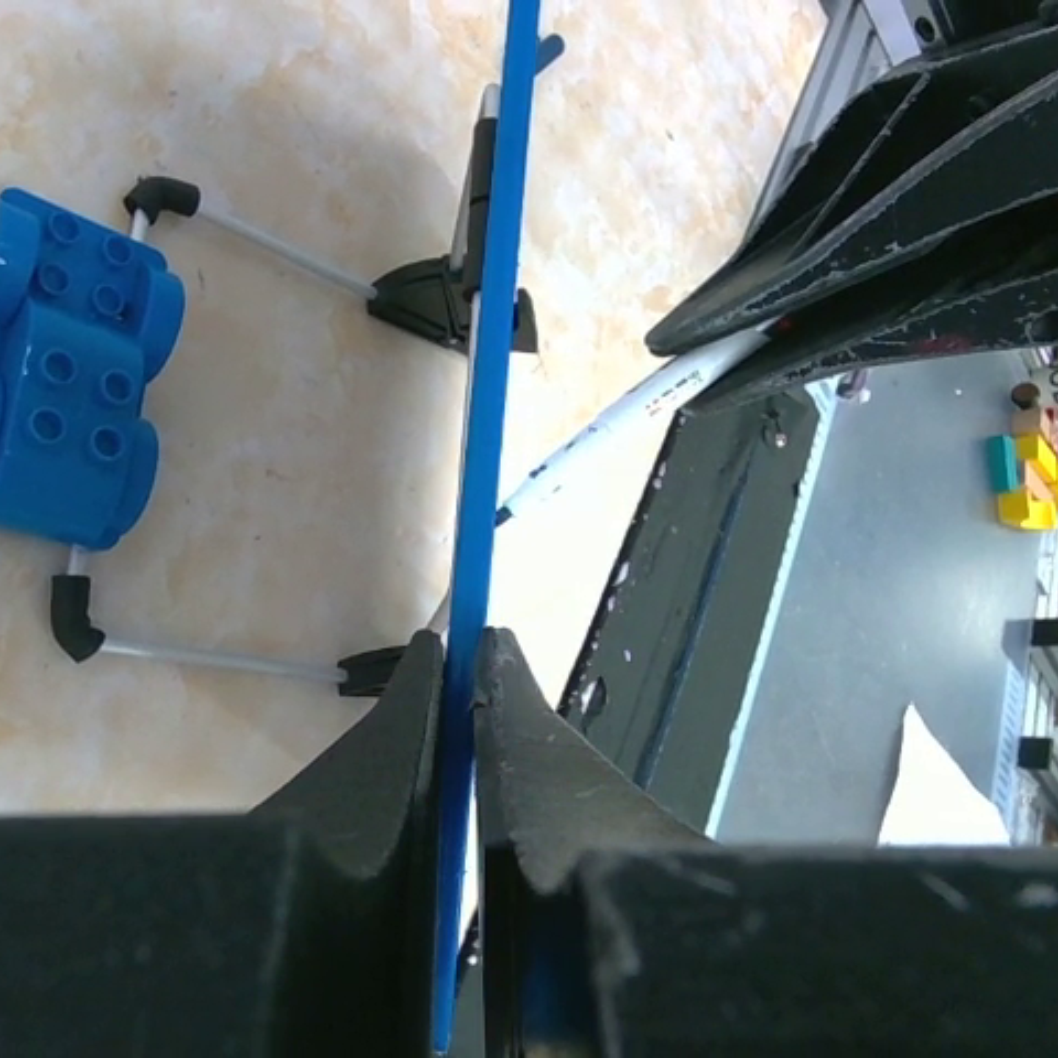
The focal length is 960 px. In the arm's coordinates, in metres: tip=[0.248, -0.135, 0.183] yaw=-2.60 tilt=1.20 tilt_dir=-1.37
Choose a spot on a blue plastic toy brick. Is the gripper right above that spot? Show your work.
Blue plastic toy brick: pixel (40, 452)
Spot straight below the gripper: (77, 686)
Error right in the image ≈ -0.029 m
Error up in the image ≈ 0.056 m
Image right, in the arm's axes = (cos(yaw), sin(yaw)) = (cos(-2.60), sin(-2.60)) = (-0.857, -0.516)
Image up, in the arm's axes = (-sin(yaw), cos(yaw)) = (0.516, -0.857)
Move = error right × image right + error up × image up = -0.029 × (-0.857, -0.516) + 0.056 × (0.516, -0.857) = (0.054, -0.033) m
New position = tip + move = (0.248, -0.135) + (0.054, -0.033) = (0.302, -0.168) m
Distance to move = √(0.054² + (-0.033)²) = 0.063 m
Lined up (within 0.02 m)? 0.063 ≥ 0.02, so no
